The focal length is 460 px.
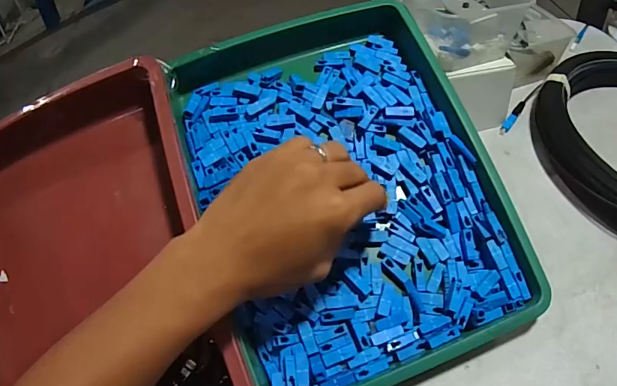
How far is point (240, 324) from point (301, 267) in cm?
8.5

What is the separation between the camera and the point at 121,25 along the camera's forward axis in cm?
243.6

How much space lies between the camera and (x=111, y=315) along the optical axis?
0.724ft

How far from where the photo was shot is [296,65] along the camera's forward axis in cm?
42.3

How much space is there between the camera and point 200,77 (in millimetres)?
417

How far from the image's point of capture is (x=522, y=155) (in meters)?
0.455

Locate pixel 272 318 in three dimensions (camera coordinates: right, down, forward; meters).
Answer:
(-0.028, 0.090, 0.329)

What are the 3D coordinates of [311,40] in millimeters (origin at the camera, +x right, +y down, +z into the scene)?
(-1, -143, 417)

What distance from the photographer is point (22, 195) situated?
0.379 m

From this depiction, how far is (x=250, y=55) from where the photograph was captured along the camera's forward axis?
1.386 feet

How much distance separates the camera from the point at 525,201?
418 mm

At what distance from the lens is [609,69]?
1.584ft

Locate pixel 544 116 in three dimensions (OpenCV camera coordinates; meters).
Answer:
(0.246, -0.090, 0.445)
